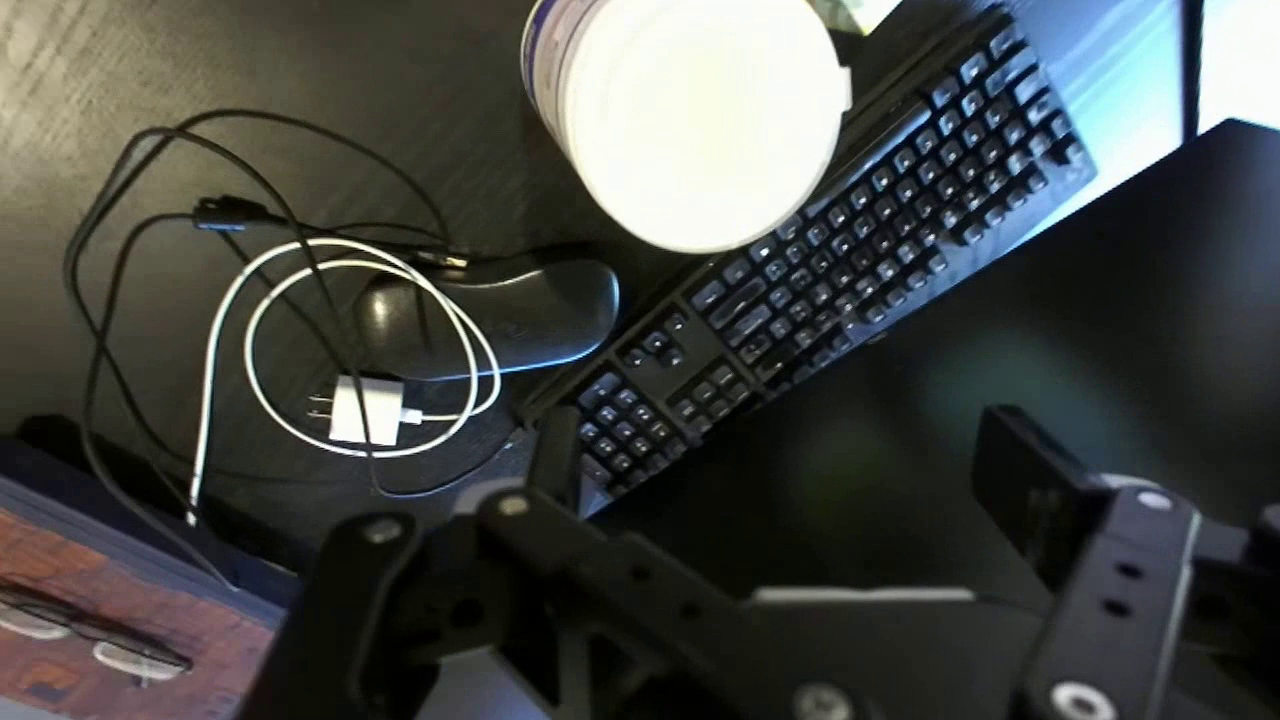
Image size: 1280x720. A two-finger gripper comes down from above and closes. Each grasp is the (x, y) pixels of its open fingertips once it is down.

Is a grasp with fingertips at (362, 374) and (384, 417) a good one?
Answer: No

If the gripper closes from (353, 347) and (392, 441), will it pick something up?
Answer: Yes

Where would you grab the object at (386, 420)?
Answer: [[313, 424], [432, 385]]

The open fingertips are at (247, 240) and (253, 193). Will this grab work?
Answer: Yes

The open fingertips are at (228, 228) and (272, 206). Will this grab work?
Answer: No

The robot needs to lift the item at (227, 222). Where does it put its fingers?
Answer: [[234, 239], [237, 188]]

